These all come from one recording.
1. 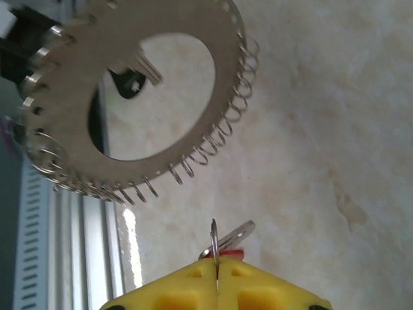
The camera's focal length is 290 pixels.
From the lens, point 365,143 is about 0.375 m away.
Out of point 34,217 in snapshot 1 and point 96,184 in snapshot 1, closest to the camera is point 96,184 in snapshot 1.
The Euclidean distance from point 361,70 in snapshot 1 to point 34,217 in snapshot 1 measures 0.505 m.
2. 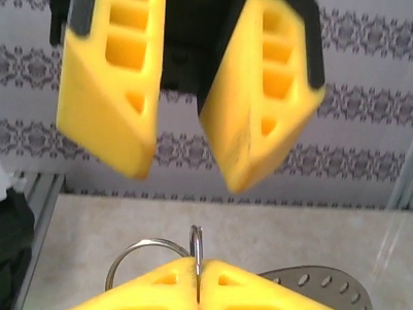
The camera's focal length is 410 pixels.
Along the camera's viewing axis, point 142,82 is 0.101 m out.
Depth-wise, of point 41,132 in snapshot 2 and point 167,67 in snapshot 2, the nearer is point 167,67 in snapshot 2.
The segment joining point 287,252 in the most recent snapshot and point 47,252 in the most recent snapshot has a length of 0.369 m.
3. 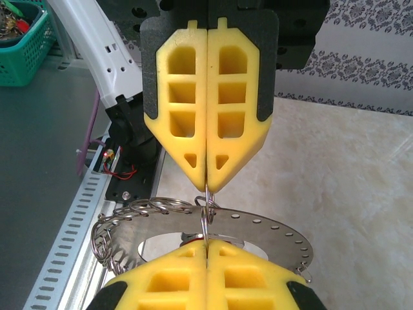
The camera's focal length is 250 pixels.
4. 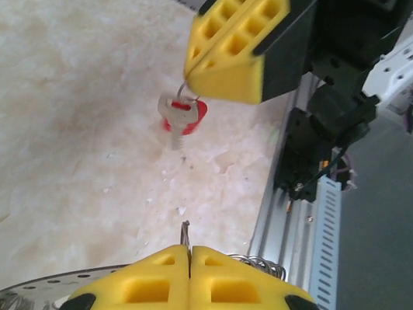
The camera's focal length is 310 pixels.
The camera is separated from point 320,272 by 0.420 m.
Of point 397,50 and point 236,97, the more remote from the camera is point 397,50.
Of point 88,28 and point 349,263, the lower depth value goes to point 349,263.
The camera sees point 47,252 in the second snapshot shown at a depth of 0.578 m.
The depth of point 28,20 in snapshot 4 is 0.476 m.
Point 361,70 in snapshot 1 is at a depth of 0.432 m.
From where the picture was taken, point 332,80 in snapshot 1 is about 0.430 m away.
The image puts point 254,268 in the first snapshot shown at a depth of 0.080 m.
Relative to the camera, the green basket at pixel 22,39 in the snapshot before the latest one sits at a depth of 0.504 m.
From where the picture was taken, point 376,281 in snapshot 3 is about 0.384 m away.
